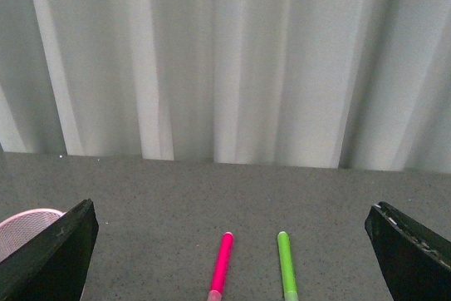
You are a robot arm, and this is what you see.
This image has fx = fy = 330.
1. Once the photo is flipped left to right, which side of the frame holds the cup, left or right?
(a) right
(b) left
(a)
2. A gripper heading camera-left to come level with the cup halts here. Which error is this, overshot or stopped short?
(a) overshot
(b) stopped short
(b)
